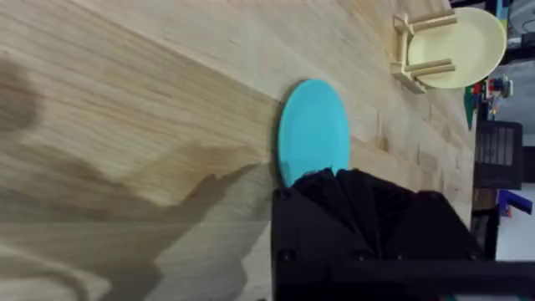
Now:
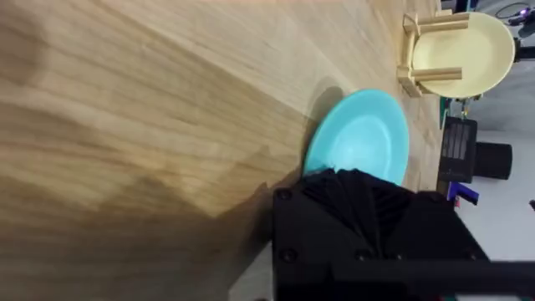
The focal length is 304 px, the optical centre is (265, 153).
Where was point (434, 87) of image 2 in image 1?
[431, 81]
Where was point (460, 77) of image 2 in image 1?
[453, 68]
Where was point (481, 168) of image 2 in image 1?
[530, 174]
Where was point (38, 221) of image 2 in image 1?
[58, 145]
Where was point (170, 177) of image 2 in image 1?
[150, 132]
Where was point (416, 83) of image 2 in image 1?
[414, 78]
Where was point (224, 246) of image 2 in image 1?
[200, 193]
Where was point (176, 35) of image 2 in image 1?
[150, 34]
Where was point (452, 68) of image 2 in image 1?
[442, 60]
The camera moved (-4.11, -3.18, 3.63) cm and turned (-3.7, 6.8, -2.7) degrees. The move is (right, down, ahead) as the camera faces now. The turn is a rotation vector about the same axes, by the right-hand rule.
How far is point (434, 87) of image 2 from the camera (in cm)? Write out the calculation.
Match in image 1: (431, 81)
Lens distortion: small
Corrected for the turn = (431, 81) rotated by (3.7, -6.8, 2.7) degrees = (392, 71)
Disparity in x = 392 − 434 = -42 px
Pixels from centre = 392 − 265 = 127 px
Depth = (focal length × move right − pixels from centre × move ahead) ÷ disparity = (304 × (-4.11) − 127 × 3.63) ÷ (-42) = (-1249.44 − 461.01) ÷ (-42) = -1710.45 ÷ (-42) = 40.7 cm
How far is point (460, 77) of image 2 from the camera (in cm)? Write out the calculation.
Match in image 1: (453, 68)
Lens distortion: small
Corrected for the turn = (453, 68) rotated by (3.7, -6.8, 2.7) degrees = (413, 60)
Disparity in x = 413 − 460 = -47 px
Pixels from centre = 413 − 265 = 148 px
Depth = (focal length × move right − pixels from centre × move ahead) ÷ disparity = (304 × (-4.11) − 148 × 3.63) ÷ (-47) = (-1249.44 − 537.24) ÷ (-47) = -1786.68 ÷ (-47) = 38.0 cm
